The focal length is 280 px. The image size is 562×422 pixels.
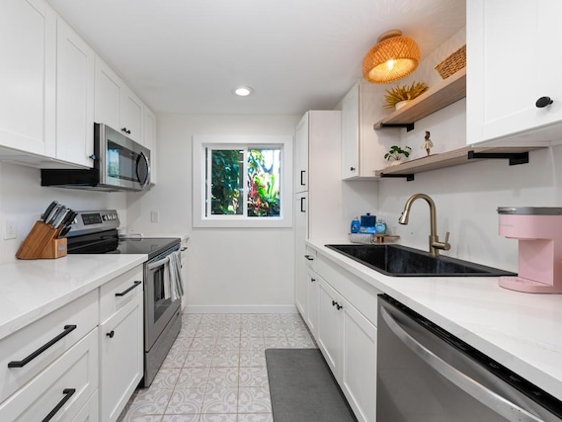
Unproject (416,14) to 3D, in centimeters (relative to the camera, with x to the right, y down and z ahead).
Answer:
(73, -106, 154)

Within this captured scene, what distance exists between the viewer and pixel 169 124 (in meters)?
3.11

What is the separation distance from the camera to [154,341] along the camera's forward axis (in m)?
1.93

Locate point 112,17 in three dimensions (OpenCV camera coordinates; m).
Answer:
(-0.94, -1.08, 1.54)

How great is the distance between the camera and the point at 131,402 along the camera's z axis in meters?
1.70

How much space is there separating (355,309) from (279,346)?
1.24 m

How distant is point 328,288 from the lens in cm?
193

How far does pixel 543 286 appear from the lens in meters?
0.95

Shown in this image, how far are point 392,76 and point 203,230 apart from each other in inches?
92.7

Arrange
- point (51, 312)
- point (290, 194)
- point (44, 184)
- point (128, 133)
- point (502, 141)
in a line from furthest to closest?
point (290, 194) > point (128, 133) > point (44, 184) > point (502, 141) > point (51, 312)

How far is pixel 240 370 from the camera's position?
2061mm

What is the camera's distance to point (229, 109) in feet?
9.81

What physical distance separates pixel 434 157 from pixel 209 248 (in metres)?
2.40

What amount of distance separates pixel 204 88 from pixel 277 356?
2347 mm

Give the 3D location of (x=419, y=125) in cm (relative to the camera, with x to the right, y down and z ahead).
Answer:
(102, -64, 211)

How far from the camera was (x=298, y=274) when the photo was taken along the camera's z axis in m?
2.99

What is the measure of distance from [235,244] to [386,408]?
2.32 meters

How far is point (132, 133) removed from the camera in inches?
98.2

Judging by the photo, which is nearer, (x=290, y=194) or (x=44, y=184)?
(x=44, y=184)

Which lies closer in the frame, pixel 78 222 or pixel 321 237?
pixel 78 222

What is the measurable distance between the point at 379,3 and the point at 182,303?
2889 millimetres

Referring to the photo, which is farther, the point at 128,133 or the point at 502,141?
the point at 128,133

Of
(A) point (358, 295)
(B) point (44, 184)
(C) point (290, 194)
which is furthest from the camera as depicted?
(C) point (290, 194)
